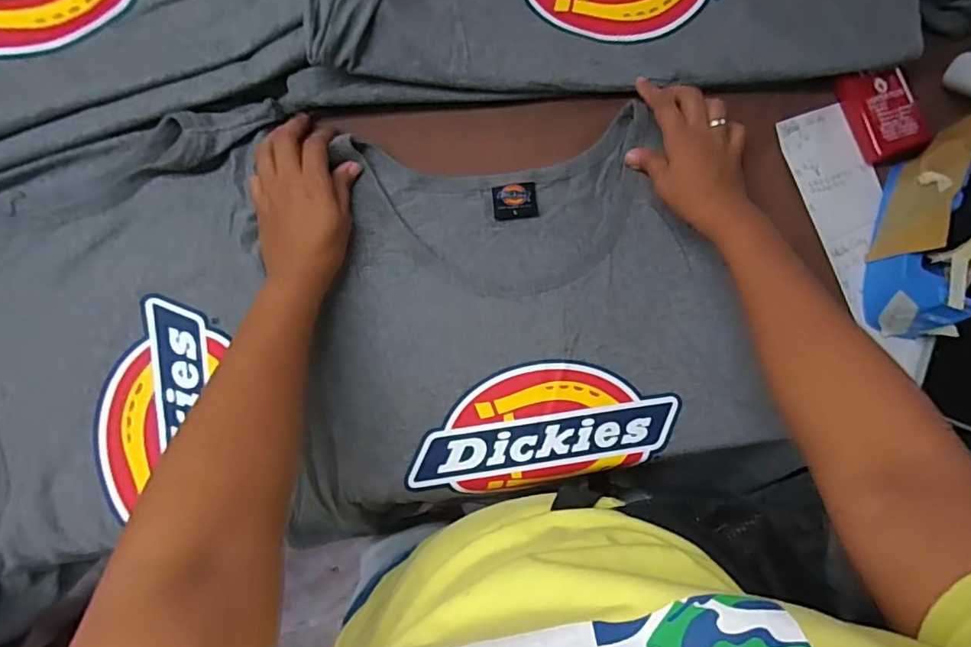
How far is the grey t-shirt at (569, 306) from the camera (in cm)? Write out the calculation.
Endpoints: (290, 532), (780, 419)
Real size ≈ 44.7 cm
Size in the image = sqrt((780 - 290)^2 + (532 - 419)^2) = 503 px
Focal length ≈ 530 px
Distance from the camera = focal length * real size / size in the image = 530 * 44.7 / 503 = 47.1 cm
